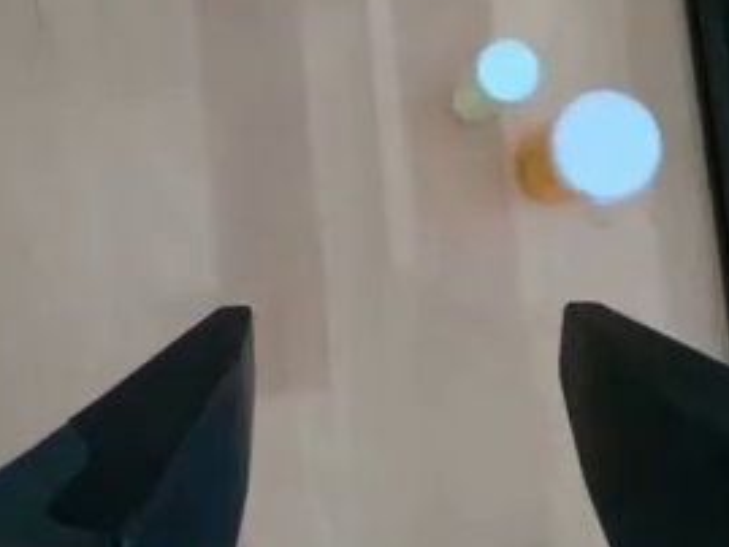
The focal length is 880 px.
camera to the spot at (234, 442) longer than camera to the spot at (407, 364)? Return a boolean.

false

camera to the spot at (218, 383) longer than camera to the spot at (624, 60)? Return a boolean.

false

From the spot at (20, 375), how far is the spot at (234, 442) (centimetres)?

33.2 cm

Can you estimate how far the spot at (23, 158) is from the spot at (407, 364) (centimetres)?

20.4 cm

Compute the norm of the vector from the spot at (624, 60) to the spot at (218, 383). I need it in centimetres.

39.7 cm

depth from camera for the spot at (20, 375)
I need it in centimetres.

39.7 cm

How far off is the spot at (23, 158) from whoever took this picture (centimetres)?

39.7 cm

